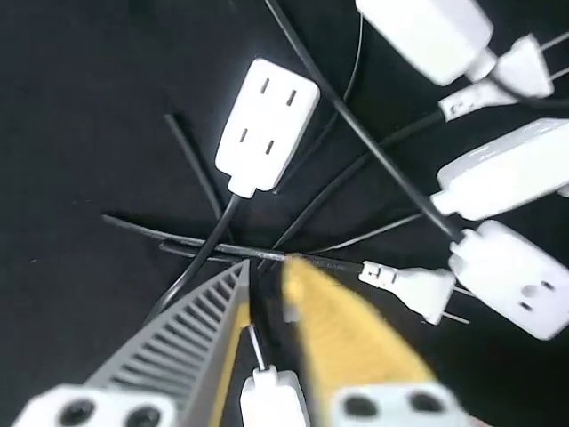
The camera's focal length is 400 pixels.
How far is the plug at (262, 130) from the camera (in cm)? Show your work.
Real size ≈ 5.5 cm
Endpoints: (235, 193), (289, 71)
Size in the image = √((289 - 235)² + (193 - 71)²) = 133 px
Depth = focal length · real size / size in the image = 400 · 5.5 / 133 = 16.5 cm
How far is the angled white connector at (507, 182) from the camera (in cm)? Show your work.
Real size ≈ 2.8 cm
Endpoints: (493, 141), (515, 206)
Size in the image = √((515 - 493)² + (206 - 141)²) = 69 px
Depth = focal length · real size / size in the image = 400 · 2.8 / 69 = 16.2 cm
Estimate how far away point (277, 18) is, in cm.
16.9
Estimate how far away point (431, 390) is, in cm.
7.4
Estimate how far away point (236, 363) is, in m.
0.204
